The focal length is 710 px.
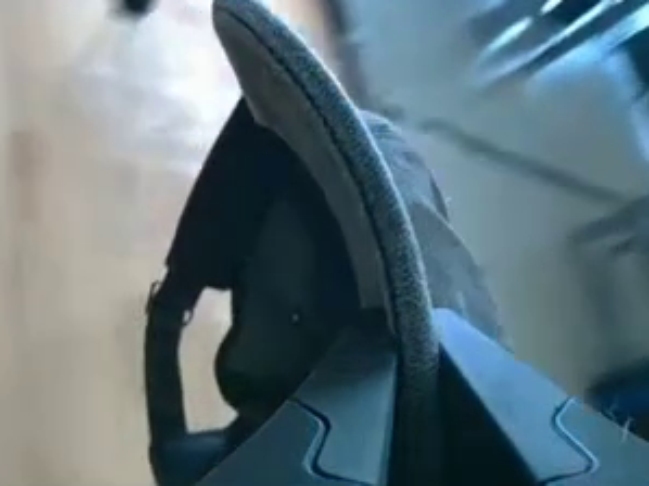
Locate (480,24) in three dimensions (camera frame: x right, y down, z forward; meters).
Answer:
(0.866, -1.207, 3.860)

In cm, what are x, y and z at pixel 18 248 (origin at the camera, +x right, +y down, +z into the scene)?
(-17.4, 0.3, 41.0)

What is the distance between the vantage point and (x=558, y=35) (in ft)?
13.314

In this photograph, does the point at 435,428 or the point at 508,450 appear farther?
the point at 435,428

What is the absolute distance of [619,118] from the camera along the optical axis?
457.4 centimetres

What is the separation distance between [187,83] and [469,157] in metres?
2.681

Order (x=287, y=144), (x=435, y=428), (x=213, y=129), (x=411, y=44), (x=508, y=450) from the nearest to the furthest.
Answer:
(x=508, y=450) → (x=435, y=428) → (x=287, y=144) → (x=213, y=129) → (x=411, y=44)

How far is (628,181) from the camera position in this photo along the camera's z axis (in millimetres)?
4243

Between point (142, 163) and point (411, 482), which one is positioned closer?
point (411, 482)

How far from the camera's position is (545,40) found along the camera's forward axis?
4.133 metres

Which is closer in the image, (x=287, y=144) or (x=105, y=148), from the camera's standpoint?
(x=287, y=144)

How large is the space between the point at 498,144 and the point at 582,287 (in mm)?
811

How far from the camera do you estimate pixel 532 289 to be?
3051 mm

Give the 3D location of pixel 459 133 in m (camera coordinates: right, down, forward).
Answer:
(0.605, -0.492, 3.150)

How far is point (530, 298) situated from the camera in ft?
9.872

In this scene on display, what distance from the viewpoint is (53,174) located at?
447 millimetres

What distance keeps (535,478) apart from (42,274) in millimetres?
395

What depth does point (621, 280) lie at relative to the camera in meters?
3.733

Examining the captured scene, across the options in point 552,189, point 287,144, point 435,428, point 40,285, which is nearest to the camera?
point 435,428

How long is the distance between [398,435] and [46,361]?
0.349 meters

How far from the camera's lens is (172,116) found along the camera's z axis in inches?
21.41

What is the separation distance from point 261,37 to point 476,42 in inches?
151.72

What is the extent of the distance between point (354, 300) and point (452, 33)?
142.98 inches
